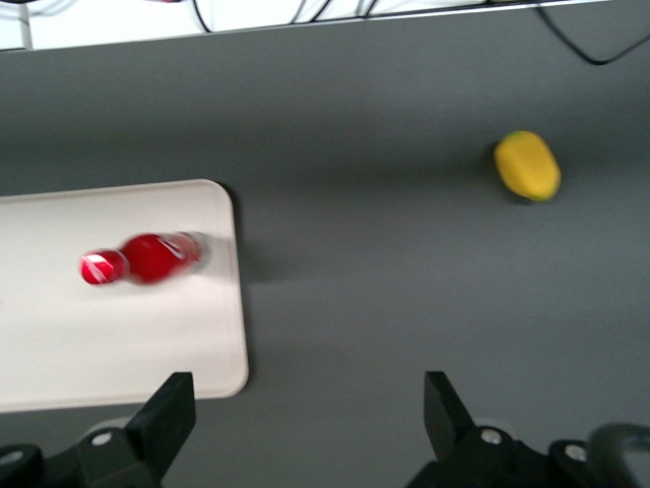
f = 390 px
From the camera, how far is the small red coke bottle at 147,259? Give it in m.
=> 0.348 m
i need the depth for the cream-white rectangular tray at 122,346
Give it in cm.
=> 48.8 cm
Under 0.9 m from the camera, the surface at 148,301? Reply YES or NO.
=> YES
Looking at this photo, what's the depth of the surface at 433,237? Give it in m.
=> 0.477 m
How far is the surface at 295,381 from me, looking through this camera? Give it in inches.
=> 19.2 in
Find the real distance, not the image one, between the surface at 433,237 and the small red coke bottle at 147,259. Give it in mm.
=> 317 mm
